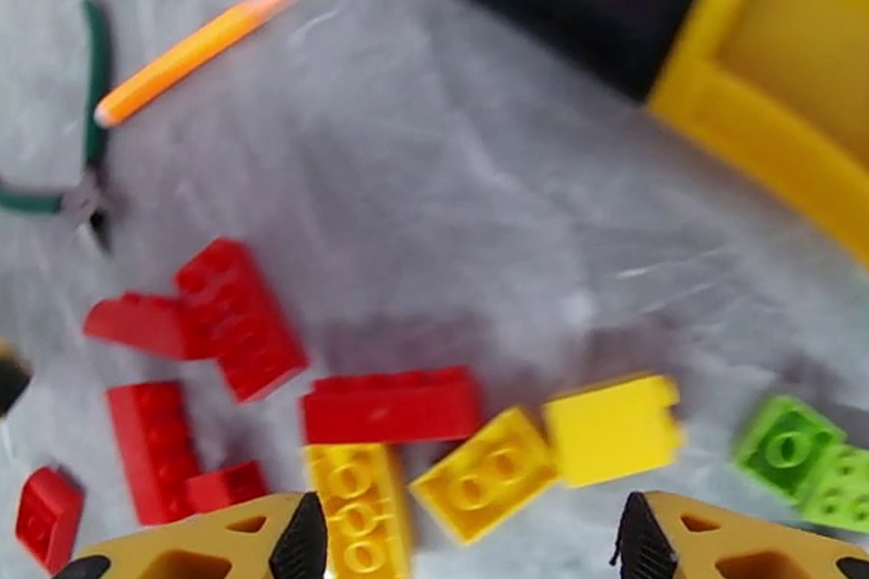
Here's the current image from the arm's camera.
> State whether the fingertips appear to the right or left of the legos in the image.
Right
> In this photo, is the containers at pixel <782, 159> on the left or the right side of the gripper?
Right
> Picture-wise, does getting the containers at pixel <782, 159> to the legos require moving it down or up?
Down
